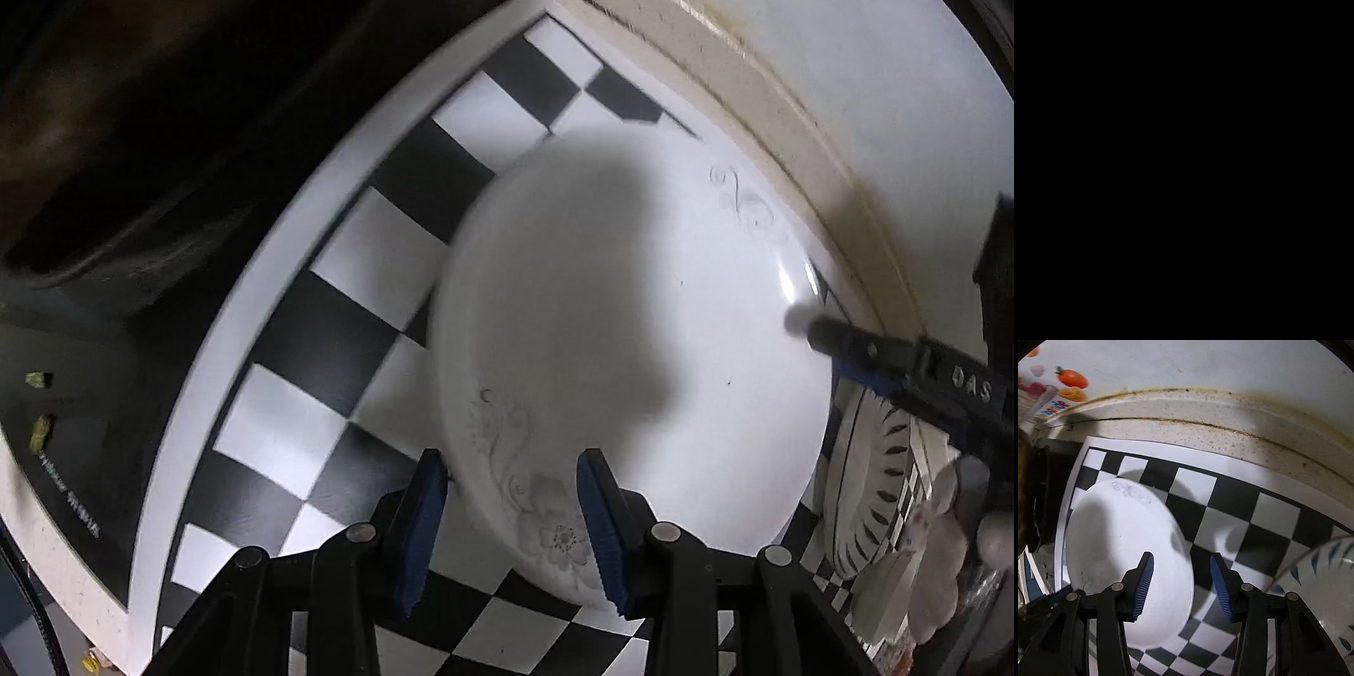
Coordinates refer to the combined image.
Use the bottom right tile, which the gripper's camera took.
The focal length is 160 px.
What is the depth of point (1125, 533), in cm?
18.6
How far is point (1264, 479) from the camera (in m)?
0.132
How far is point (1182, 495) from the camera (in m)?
0.162
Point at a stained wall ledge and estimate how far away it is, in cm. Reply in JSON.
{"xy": [1233, 417], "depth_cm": 12.5}
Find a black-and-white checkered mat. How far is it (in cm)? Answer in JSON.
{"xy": [1233, 505], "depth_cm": 14.2}
